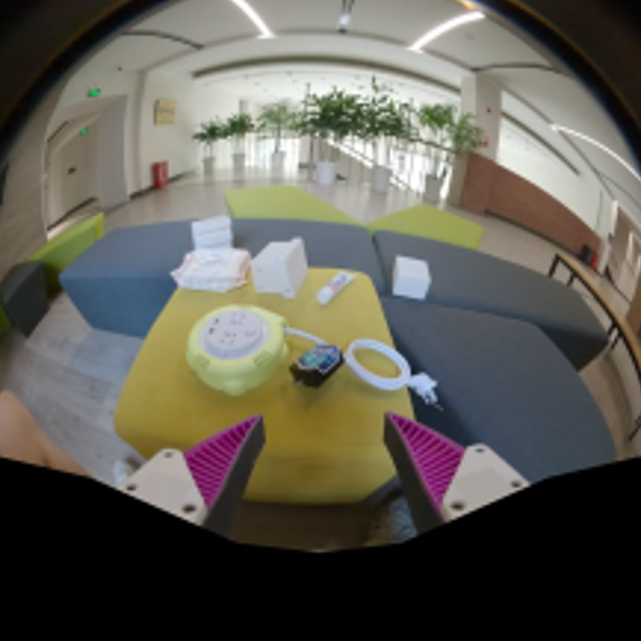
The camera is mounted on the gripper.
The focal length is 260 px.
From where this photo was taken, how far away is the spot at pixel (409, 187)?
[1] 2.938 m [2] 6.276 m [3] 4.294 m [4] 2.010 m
3

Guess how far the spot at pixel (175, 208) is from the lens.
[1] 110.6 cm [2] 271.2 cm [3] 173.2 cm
2

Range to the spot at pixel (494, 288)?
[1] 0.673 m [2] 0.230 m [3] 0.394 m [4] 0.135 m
1

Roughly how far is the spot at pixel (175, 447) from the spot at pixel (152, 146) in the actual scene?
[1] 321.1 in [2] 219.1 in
2

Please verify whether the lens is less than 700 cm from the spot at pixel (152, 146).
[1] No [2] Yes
2

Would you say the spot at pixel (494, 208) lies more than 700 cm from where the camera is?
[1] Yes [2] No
2

